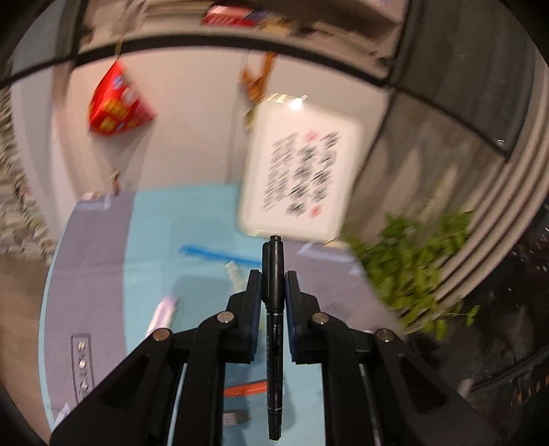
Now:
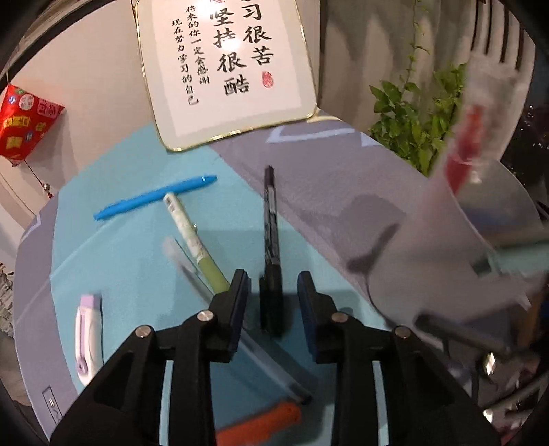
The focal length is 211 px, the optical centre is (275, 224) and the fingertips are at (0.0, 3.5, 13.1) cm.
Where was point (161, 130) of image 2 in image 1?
[243, 216]
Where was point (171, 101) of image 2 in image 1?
[255, 200]
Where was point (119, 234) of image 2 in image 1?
[197, 270]
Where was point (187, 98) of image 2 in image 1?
[264, 204]
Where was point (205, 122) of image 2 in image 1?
[268, 224]
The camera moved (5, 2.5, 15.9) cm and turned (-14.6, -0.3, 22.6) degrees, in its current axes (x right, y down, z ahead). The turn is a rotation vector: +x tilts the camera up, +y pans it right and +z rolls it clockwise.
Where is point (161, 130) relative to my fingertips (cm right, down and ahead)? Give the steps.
In image 1: (243, 216)
Lens distortion: too large to triangulate
Depth by eye: about 19.5 cm
Right of the camera: about -12.8 cm
Down from the camera: about -10.5 cm
Offset = (right, down, depth) - fingertips = (-12.8, -10.5, 19.5) - (0.0, 3.5, 13.1) = (-12.8, -14.0, 6.4) cm
Between the fingers? no
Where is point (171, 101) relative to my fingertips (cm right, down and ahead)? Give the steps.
In image 1: (255, 200)
Lens distortion: too large to triangulate
Depth by eye: about 18.2 cm
Right of the camera: about -11.5 cm
Down from the camera: about -13.5 cm
Offset = (right, down, depth) - fingertips = (-11.5, -13.5, 18.2) - (0.0, 3.5, 13.1) = (-11.5, -17.0, 5.1) cm
Between the fingers? no
